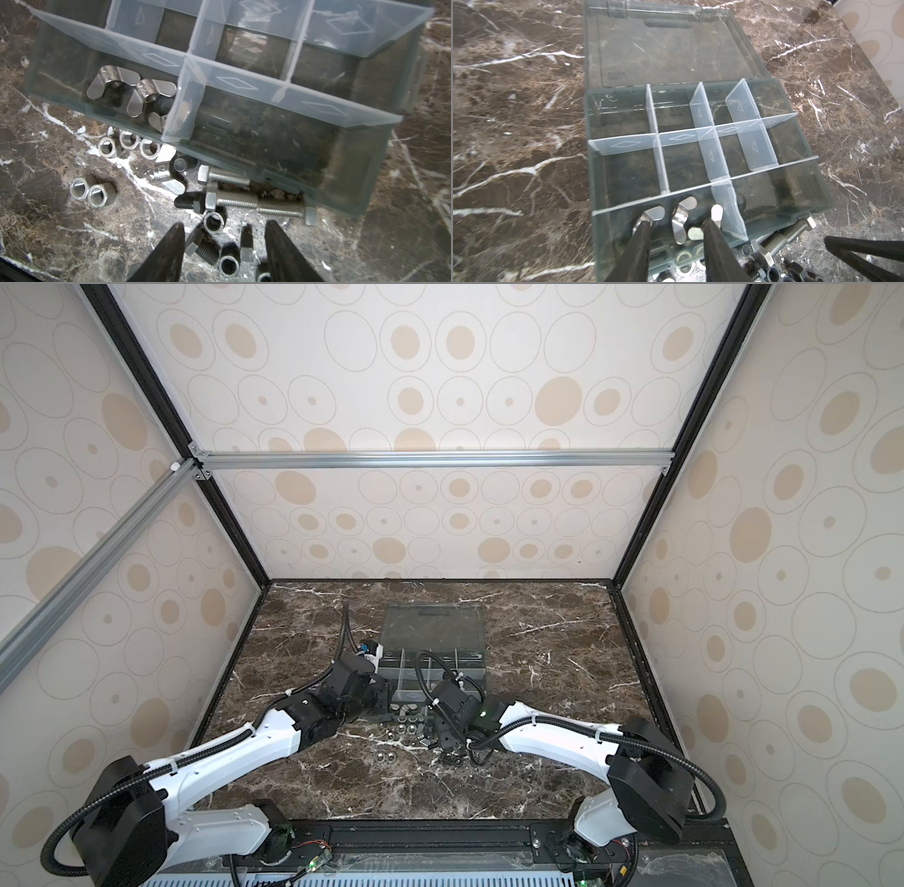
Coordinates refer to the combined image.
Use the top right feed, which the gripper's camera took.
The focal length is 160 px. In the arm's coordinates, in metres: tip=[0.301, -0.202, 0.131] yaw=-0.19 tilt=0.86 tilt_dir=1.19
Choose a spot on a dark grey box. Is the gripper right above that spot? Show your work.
Dark grey box: at (597, 174)
Spot straight below the gripper: (655, 219)
Error right in the image ≈ -0.070 m
Error up in the image ≈ 0.047 m
Image right, in the arm's axes = (cos(yaw), sin(yaw)) = (cos(-0.19), sin(-0.19)) = (0.982, -0.189)
Image up, in the arm's axes = (-sin(yaw), cos(yaw)) = (0.189, 0.982)
Move = error right · image right + error up · image up = -0.070 · (0.982, -0.189) + 0.047 · (0.189, 0.982) = (-0.060, 0.059) m
New position = tip + move = (0.301, -0.202) + (-0.060, 0.059) = (0.241, -0.143) m
Length of the move = √((-0.060)² + 0.059²) = 0.084 m
Lined up (within 0.02 m)? 0.084 ≥ 0.02, so no
